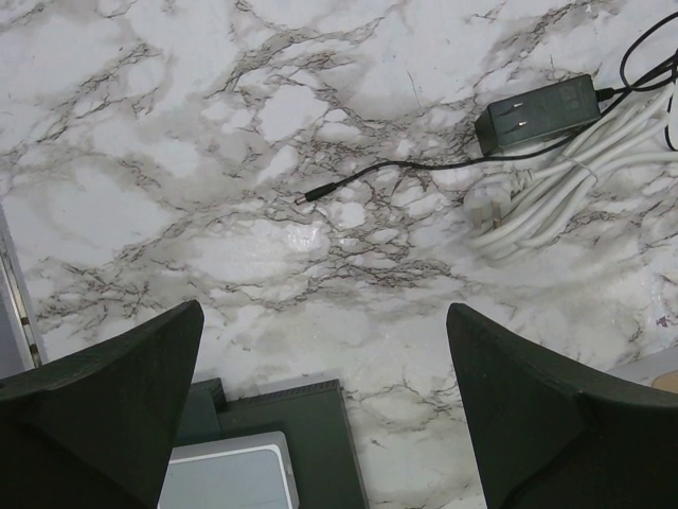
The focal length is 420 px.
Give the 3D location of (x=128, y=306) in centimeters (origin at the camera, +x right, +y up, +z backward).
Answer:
(-18.5, -4.1, -35.8)

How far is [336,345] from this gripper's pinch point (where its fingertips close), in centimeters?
20.8

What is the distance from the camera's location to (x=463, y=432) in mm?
348

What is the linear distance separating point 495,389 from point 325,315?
0.25 m

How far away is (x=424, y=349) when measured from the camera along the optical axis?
0.35 metres

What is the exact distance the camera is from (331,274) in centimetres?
34.7

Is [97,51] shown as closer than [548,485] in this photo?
No

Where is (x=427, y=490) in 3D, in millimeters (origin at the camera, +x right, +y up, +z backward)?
(73, -198, -353)

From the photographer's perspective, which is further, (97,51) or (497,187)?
(97,51)

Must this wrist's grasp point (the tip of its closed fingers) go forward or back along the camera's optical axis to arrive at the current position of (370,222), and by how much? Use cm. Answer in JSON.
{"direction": "forward", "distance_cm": 19.3}

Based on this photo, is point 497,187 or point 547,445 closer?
point 547,445

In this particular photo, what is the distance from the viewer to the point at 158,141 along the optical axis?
0.35 metres

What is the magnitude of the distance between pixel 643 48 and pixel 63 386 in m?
0.42

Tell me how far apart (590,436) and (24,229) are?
436mm

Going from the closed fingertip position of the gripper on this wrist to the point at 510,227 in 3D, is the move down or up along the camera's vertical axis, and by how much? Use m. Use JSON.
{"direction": "up", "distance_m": 0.041}

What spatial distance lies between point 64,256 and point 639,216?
484mm

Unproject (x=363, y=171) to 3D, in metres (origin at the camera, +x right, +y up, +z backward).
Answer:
(0.017, 0.070, -0.329)

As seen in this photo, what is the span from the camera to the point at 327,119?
0.34m

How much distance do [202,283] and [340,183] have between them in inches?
5.66

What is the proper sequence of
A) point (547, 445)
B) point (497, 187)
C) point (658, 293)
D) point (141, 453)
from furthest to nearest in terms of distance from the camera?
point (658, 293) → point (497, 187) → point (141, 453) → point (547, 445)

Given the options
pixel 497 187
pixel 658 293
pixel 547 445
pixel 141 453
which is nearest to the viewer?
pixel 547 445

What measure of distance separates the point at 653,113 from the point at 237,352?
38.0 centimetres

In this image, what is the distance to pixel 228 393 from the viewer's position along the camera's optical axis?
1.172 ft

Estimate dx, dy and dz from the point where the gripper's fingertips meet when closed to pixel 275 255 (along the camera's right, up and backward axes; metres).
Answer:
(-0.049, 0.023, -0.199)

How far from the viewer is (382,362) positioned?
34.8 cm

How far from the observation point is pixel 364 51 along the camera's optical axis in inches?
13.18

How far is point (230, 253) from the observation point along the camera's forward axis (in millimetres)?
350
